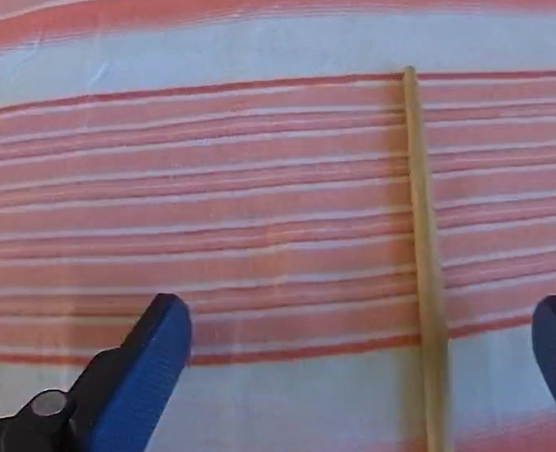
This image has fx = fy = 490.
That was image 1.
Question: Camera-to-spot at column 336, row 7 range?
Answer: 15.5cm

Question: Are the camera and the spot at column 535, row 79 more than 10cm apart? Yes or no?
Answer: Yes

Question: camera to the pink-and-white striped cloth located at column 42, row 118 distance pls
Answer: 14.7cm

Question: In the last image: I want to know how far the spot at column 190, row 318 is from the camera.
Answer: 12.2cm

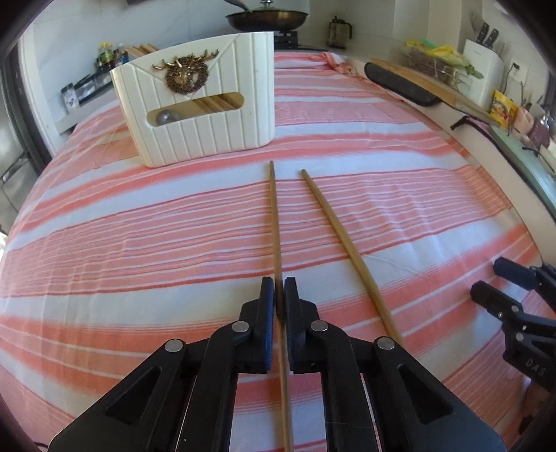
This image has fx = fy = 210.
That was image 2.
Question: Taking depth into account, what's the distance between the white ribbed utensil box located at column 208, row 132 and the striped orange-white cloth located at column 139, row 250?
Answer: 12.6cm

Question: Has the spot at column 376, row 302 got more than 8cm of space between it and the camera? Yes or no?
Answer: Yes

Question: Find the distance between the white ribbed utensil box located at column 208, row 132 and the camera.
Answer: 18.7cm

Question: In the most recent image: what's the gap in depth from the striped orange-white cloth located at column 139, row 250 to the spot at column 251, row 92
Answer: 2.5cm

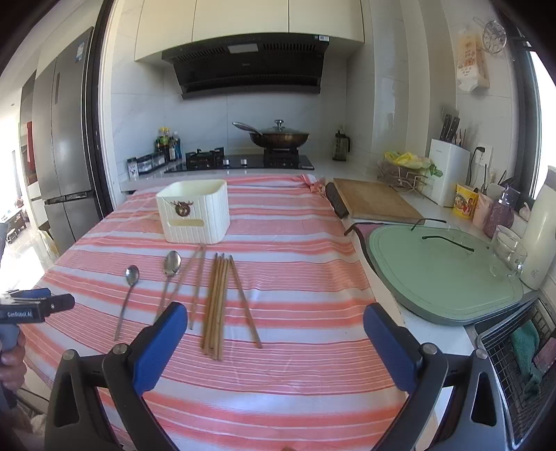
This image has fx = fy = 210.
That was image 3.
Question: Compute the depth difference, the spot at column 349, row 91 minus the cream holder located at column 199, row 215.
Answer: 55.3cm

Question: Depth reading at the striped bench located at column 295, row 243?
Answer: 49.2cm

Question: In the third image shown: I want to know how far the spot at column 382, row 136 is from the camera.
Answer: 80.3cm

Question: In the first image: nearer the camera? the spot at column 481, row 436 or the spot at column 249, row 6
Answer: The spot at column 481, row 436

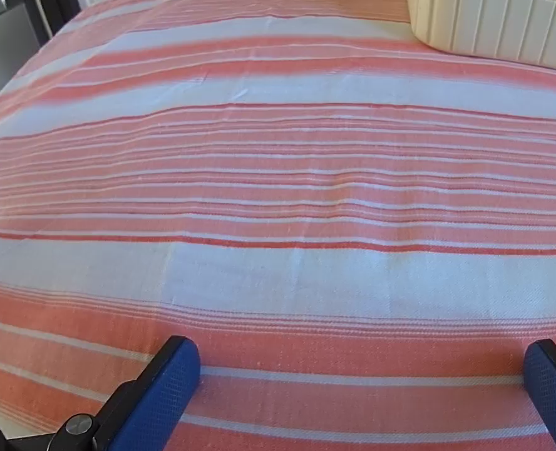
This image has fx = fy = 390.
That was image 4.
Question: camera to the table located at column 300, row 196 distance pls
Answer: 14.6cm

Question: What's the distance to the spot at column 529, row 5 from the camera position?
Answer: 15.5cm

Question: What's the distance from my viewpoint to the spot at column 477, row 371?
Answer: 9.5cm

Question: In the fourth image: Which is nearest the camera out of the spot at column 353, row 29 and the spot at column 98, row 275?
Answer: The spot at column 98, row 275

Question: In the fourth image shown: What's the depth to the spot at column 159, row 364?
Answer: 9.5cm

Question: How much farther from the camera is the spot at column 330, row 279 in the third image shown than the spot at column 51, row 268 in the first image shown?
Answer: 25.6cm

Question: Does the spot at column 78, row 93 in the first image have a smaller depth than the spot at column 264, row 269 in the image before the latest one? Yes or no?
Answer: Yes

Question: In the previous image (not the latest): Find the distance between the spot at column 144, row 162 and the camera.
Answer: 95.2cm

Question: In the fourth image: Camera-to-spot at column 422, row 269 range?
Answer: 11.8cm

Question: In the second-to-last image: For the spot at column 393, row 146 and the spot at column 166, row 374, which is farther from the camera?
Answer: The spot at column 393, row 146

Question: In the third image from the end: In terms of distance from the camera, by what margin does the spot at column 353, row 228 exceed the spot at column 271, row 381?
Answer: 6.0cm

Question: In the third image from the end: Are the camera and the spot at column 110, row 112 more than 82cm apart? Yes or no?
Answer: No

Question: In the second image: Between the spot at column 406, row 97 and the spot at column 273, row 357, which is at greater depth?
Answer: The spot at column 406, row 97

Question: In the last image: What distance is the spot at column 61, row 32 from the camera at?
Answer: 36.2cm

